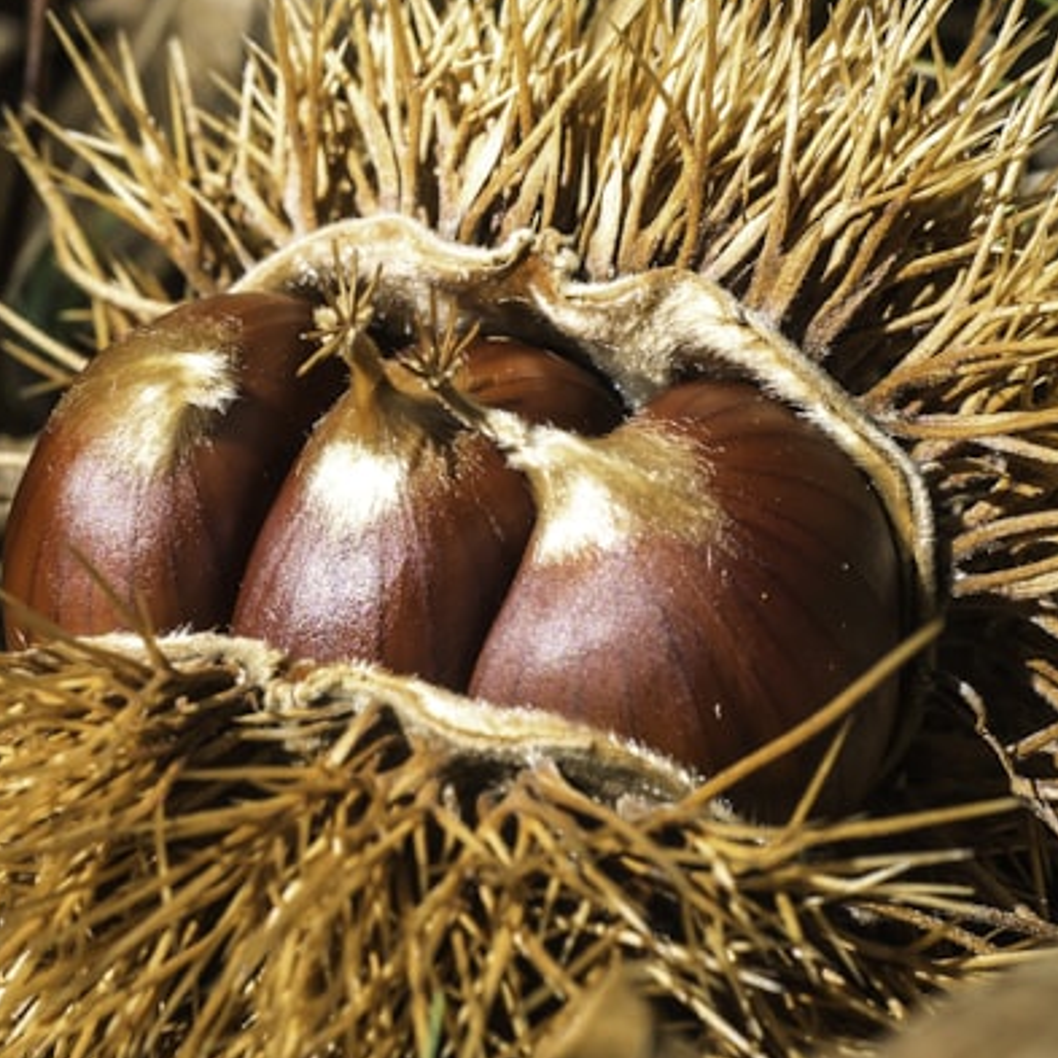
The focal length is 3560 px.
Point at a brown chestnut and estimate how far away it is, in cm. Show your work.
Pixel: (709, 590)
Edge pixels: (531, 467), (897, 720)
Apparent span = √((897 − 531)² + (720 − 467)²) = 445 px
Actual span ≈ 2.4 cm
Distance from the camera = focal length × actual span / apparent span = 3560 × 2.4 / 445 = 19.2 cm
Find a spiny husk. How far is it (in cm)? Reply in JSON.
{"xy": [383, 873], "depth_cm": 18.6}
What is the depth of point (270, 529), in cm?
19.7
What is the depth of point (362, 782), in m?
0.188
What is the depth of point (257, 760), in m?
0.194
